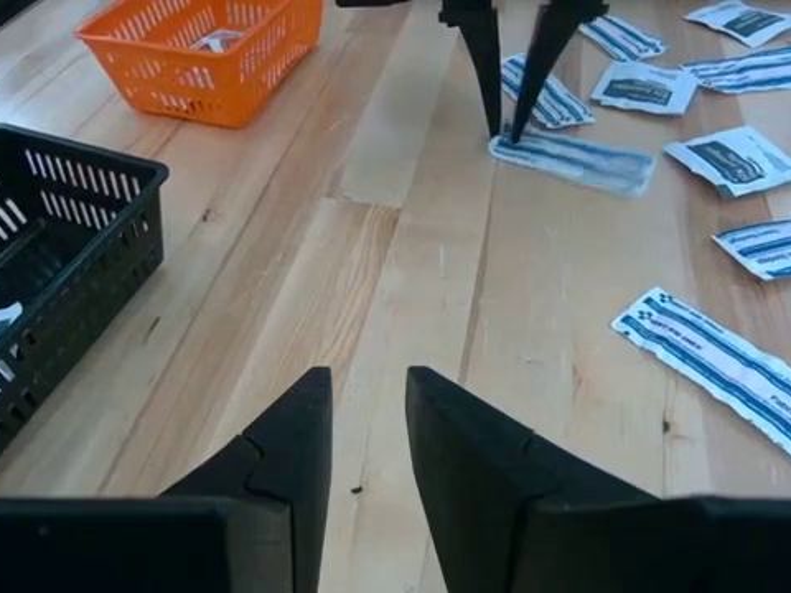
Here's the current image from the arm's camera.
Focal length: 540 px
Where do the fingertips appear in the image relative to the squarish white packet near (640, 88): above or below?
The fingertips appear below the squarish white packet near (640, 88) in the image.
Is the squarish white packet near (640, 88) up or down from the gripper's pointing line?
Move the gripper up.
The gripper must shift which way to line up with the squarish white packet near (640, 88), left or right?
Confirmed: right.
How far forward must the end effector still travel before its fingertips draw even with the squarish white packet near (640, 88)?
The squarish white packet near (640, 88): 273 mm.
